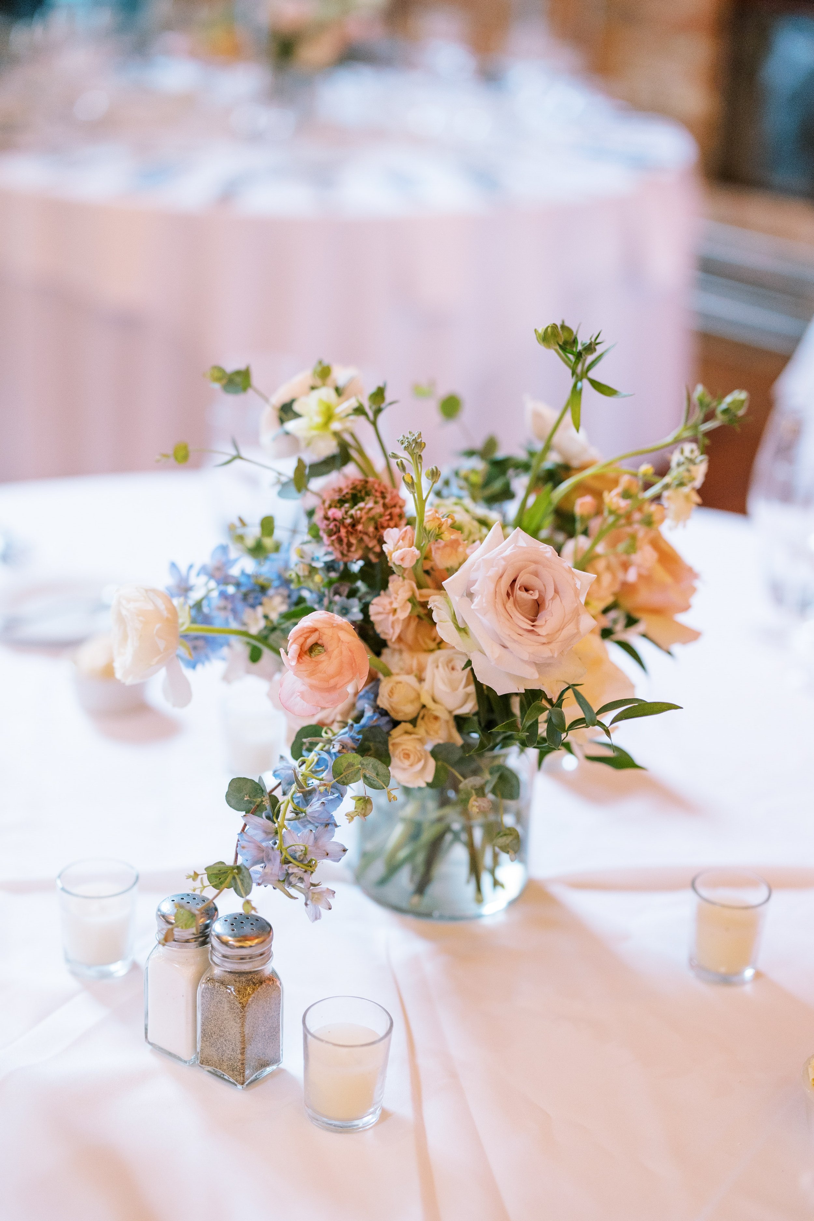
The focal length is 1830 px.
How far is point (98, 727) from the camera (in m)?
1.424
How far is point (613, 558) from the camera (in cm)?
116.5
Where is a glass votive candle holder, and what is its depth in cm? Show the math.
Position in the image: (345, 1061)
Edge pixels: (342, 1131), (348, 996)
Size in pixels = √((348 - 342)² + (1131 - 996)²) = 135 px
Real size ≈ 7.3 cm
Distance = focal length · real size / size in pixels = 1830 · 7.3 / 135 = 99.0 cm
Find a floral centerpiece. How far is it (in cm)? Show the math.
Position in the image: (426, 631)
Edge pixels: (182, 915), (699, 387)
Size in pixels = √((699 - 182)² + (915 - 387)²) = 739 px
Real size ≈ 43.5 cm
Distance = focal length · real size / size in pixels = 1830 · 43.5 / 739 = 107.7 cm
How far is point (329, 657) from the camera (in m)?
0.992
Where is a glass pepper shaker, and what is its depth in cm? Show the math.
Position in the image: (241, 1003)
Edge pixels: (241, 912), (241, 1088)
Size in pixels = 1088 - 912 = 176 px
Real size ≈ 9.6 cm
Distance = focal length · real size / size in pixels = 1830 · 9.6 / 176 = 99.8 cm
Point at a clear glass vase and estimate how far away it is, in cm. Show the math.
Position in the image: (450, 841)
Edge pixels: (368, 894), (530, 789)
Size in pixels = √((530 - 368)² + (894 - 789)²) = 193 px
Real size ≈ 12.5 cm
Distance = focal length · real size / size in pixels = 1830 · 12.5 / 193 = 118.5 cm
